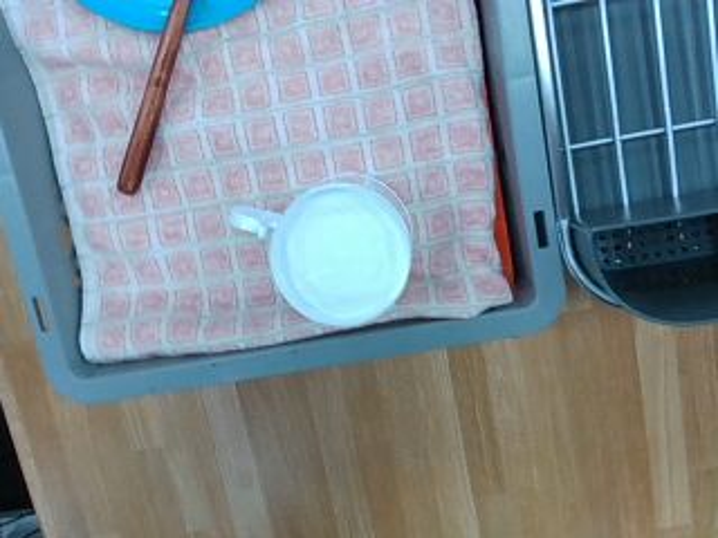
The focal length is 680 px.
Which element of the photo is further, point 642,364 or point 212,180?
point 642,364

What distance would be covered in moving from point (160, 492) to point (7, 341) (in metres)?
0.164

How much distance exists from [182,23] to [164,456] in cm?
32.9

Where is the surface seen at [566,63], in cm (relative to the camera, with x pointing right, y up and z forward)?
(12.1, 12.6, 42.7)

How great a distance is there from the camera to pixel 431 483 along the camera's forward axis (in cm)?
53.0

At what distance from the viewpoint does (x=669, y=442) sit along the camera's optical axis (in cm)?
51.2

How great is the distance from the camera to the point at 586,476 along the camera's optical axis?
20.54 inches

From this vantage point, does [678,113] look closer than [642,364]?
Yes

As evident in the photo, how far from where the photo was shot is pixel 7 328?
20.54 inches

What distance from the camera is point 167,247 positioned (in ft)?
1.327

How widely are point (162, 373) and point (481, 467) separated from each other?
259mm

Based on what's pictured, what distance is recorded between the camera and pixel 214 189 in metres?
0.396

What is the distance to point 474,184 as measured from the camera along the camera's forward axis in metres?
0.378

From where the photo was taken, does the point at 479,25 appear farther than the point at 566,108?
No

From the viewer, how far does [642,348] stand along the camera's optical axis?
19.56 inches

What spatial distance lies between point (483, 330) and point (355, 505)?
23.2cm

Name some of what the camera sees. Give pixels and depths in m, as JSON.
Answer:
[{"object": "cup", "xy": [342, 249], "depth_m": 0.321}, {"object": "rack", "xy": [618, 90], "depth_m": 0.428}, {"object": "spoon", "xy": [155, 101], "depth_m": 0.376}]

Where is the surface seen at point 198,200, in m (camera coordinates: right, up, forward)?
(-0.100, 0.039, 0.399)
